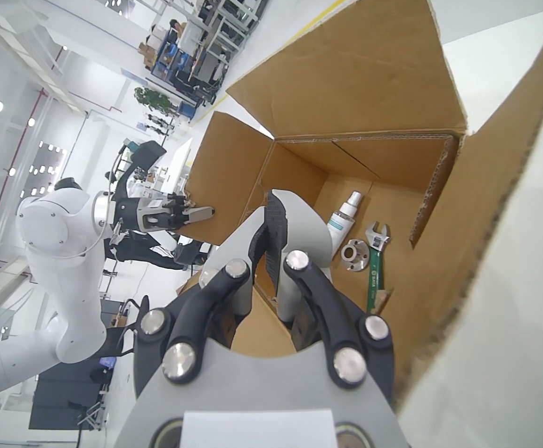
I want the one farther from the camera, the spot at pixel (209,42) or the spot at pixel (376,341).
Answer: spot at pixel (209,42)
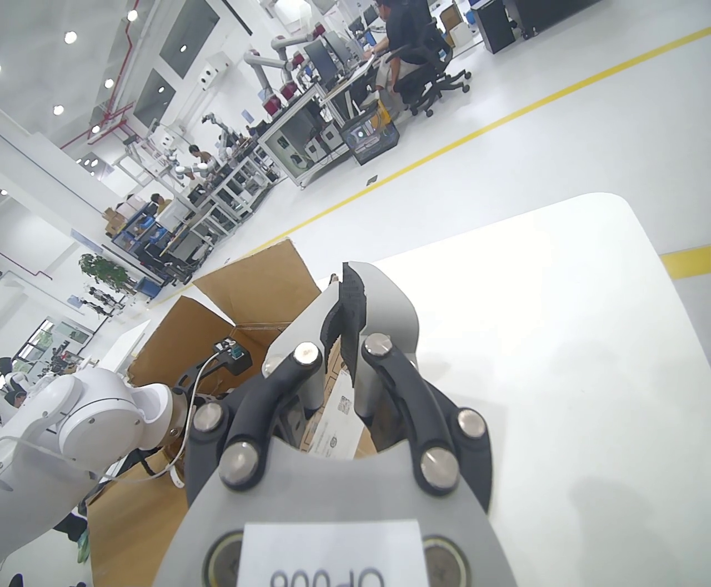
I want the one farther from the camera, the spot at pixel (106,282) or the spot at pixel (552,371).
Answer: spot at pixel (106,282)
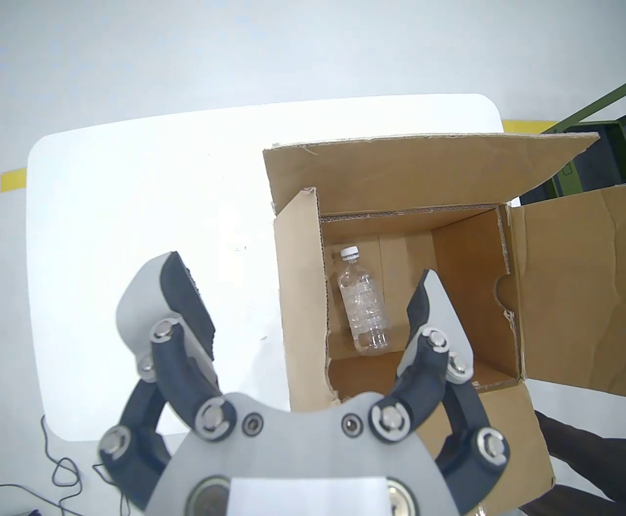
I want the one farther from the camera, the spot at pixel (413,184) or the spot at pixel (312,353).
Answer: spot at pixel (413,184)
